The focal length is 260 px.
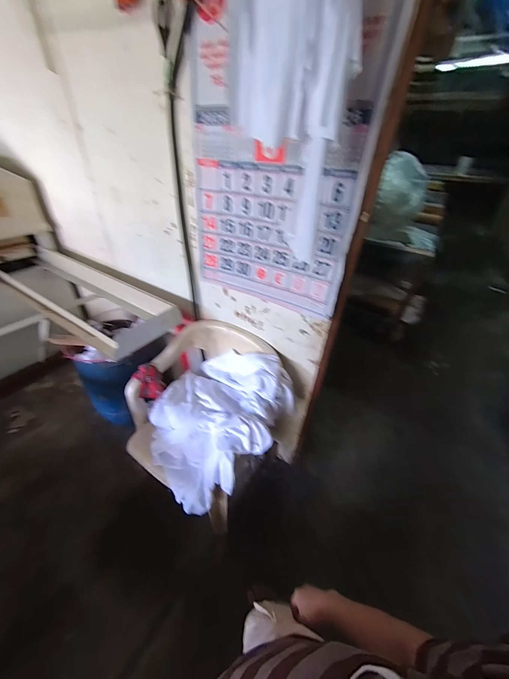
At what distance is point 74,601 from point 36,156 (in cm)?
209.1

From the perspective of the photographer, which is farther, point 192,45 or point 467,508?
point 467,508

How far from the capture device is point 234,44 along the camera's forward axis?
42.9cm

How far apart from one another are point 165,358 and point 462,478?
165.0 cm

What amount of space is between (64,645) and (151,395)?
0.88 m

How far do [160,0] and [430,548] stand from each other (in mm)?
2425

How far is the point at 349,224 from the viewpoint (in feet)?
2.19

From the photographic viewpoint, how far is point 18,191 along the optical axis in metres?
1.33

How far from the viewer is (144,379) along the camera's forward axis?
1.05m

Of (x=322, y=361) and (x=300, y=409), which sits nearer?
(x=322, y=361)

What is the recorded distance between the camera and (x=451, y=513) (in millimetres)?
1360

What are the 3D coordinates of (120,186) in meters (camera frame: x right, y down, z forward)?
(-0.596, -0.679, 1.146)

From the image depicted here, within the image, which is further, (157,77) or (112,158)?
(112,158)

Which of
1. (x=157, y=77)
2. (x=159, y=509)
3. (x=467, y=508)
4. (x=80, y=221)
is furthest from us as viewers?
(x=80, y=221)

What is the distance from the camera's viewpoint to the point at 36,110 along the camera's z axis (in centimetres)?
124.8

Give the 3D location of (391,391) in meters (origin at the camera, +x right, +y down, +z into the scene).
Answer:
(0.959, 0.366, 1.804)

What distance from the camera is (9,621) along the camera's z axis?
90.0 cm

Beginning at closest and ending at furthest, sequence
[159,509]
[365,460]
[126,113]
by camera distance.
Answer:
[126,113]
[159,509]
[365,460]

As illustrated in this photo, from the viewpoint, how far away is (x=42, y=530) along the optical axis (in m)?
1.10

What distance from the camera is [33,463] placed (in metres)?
1.45

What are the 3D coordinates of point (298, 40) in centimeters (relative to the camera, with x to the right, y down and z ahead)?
(6.4, -43.6, 37.7)

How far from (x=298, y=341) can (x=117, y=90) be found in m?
1.09

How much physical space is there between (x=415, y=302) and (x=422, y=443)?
1093mm
